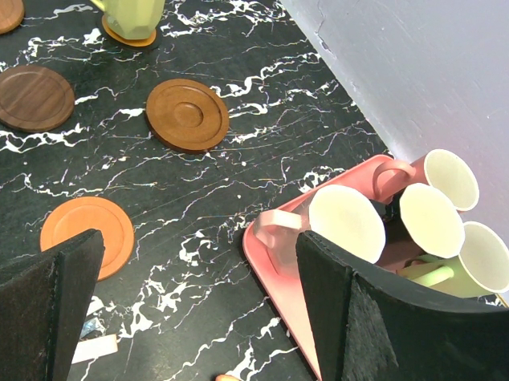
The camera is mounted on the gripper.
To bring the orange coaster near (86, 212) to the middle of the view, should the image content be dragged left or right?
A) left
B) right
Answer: B
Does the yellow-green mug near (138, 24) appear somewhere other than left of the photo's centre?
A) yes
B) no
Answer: B
